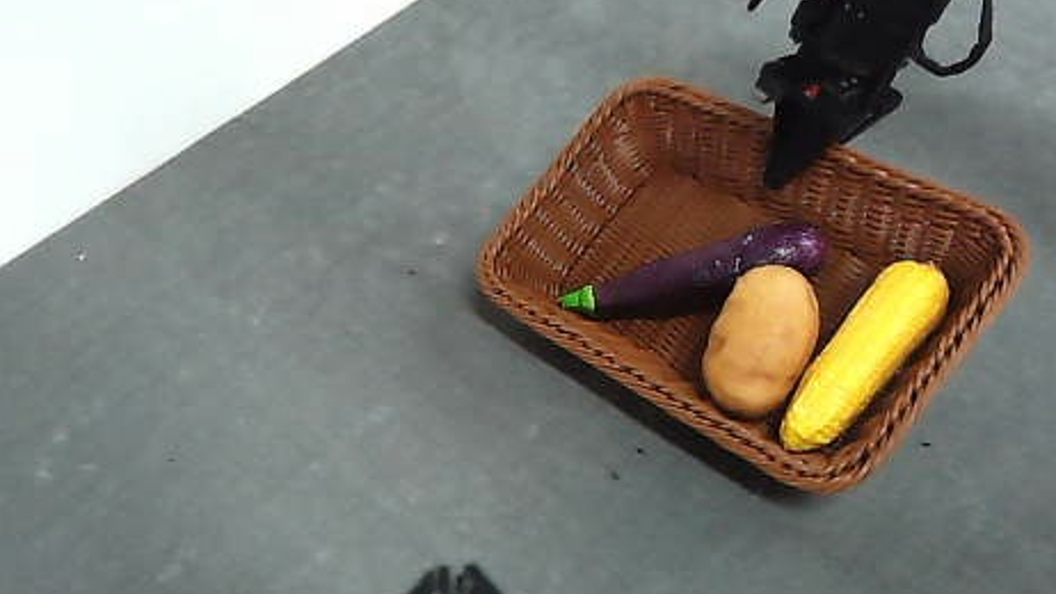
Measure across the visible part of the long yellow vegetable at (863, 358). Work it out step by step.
Actual size ≈ 3.7 cm
Opposite edges: (835, 334), (887, 378)
Size in the image = √((887 − 835)² + (378 − 334)²) = 68 px
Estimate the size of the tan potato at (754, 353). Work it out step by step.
Actual size ≈ 9.4 cm
Opposite edges: (725, 408), (799, 271)
Size in the image = √((799 − 725)² + (408 − 271)²) = 156 px
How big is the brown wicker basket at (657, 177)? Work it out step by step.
Actual size ≈ 28.5 cm
Opposite edges: (568, 145), (942, 379)
Size in the image = √((942 − 568)² + (379 − 145)²) = 441 px
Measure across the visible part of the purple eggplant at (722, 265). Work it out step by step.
Actual size ≈ 16.6 cm
Opposite edges: (564, 305), (825, 240)
Size in the image = √((825 − 564)² + (305 − 240)²) = 269 px
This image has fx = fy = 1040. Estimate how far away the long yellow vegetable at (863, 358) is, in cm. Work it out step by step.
Distance from the camera = focal length × actual size / size in the image = 1040 × 3.7 / 68 = 56.6 cm
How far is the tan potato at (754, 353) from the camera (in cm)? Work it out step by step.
Distance from the camera = focal length × actual size / size in the image = 1040 × 9.4 / 156 = 62.7 cm
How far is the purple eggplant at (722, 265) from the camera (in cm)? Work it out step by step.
Distance from the camera = focal length × actual size / size in the image = 1040 × 16.6 / 269 = 64.2 cm
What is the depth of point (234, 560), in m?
0.632
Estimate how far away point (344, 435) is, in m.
0.685
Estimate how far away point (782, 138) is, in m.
0.645
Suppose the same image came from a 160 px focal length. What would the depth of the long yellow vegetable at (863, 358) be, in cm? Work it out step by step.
Distance from the camera = focal length × actual size / size in the image = 160 × 3.7 / 68 = 8.7 cm
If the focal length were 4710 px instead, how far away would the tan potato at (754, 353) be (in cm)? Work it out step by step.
Distance from the camera = focal length × actual size / size in the image = 4710 × 9.4 / 156 = 283.8 cm
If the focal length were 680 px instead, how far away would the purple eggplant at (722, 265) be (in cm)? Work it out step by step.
Distance from the camera = focal length × actual size / size in the image = 680 × 16.6 / 269 = 42.0 cm
